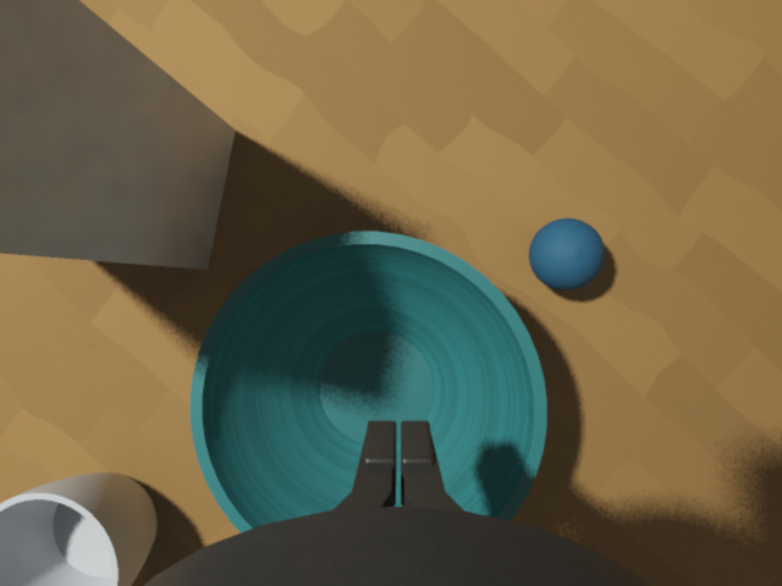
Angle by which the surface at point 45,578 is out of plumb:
11°
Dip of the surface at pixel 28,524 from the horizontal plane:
79°
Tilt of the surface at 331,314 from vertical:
45°
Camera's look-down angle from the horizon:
86°
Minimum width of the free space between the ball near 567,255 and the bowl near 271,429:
3cm
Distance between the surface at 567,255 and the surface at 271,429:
12cm
